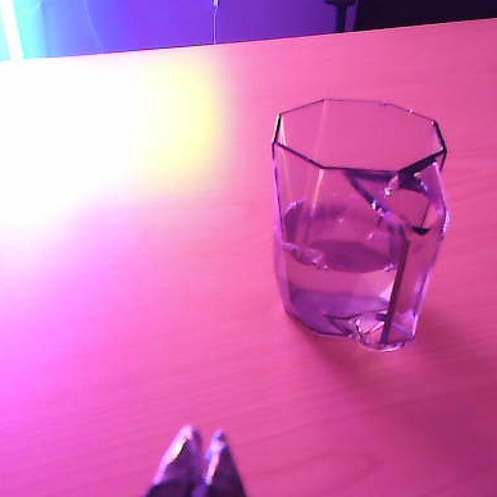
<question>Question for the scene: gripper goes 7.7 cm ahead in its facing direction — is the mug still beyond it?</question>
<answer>Yes</answer>
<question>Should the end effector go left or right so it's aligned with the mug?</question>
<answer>Right</answer>
